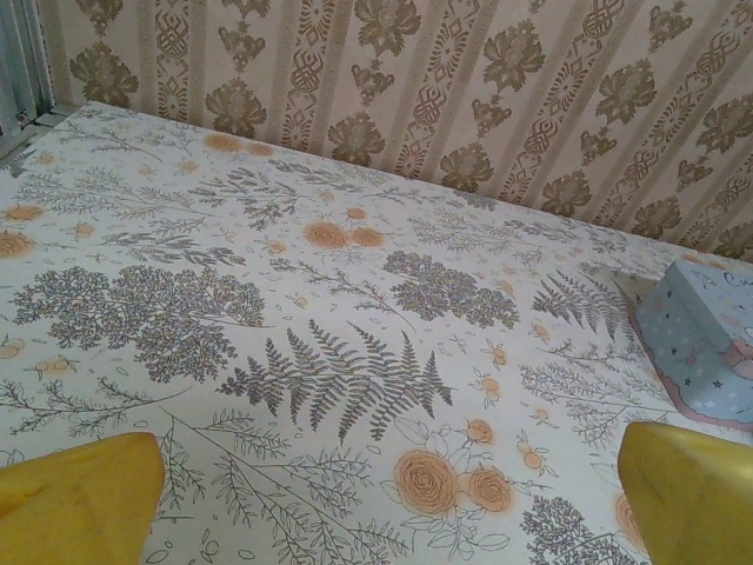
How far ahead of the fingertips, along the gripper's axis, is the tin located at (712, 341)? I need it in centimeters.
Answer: 23.5 cm
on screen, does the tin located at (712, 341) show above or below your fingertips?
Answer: above
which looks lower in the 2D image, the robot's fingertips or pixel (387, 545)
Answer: pixel (387, 545)
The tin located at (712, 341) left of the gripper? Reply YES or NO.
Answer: NO
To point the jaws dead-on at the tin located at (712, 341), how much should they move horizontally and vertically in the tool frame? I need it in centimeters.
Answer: 26.0 cm to the right, 12.7 cm down
